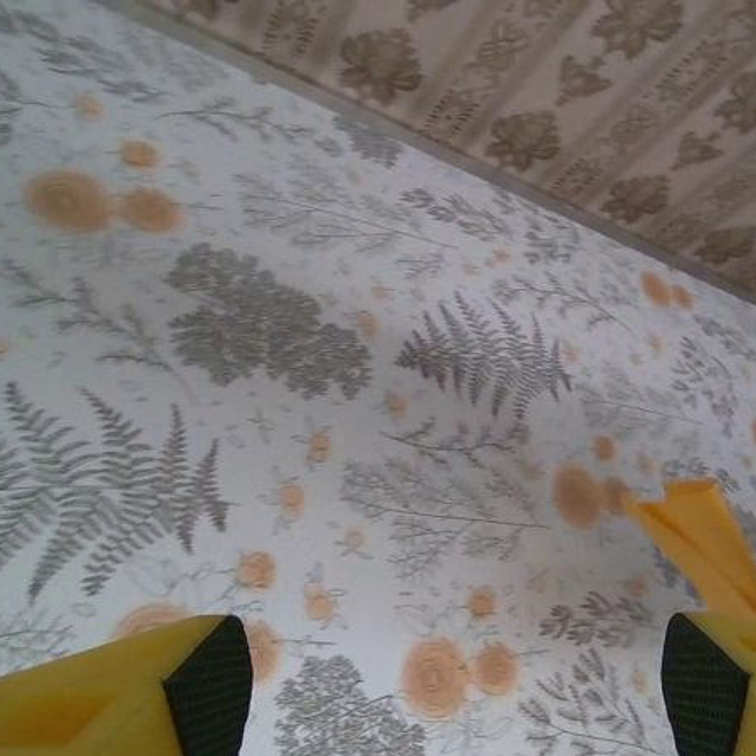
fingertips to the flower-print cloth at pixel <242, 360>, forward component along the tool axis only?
28 centimeters.
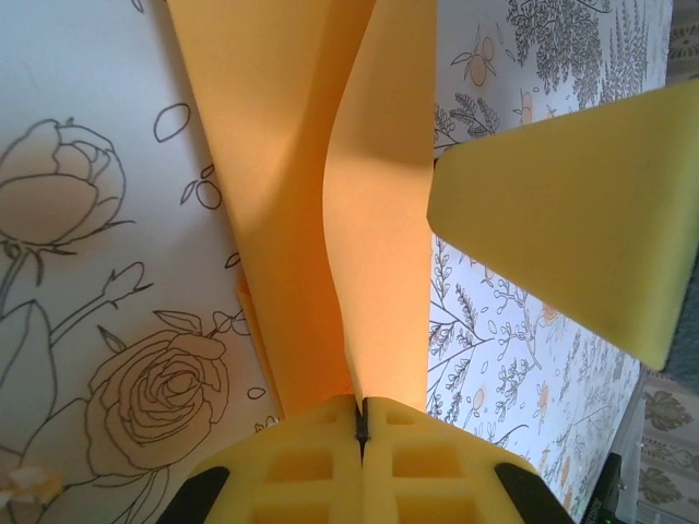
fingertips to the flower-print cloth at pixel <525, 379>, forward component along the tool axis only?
10 centimeters.
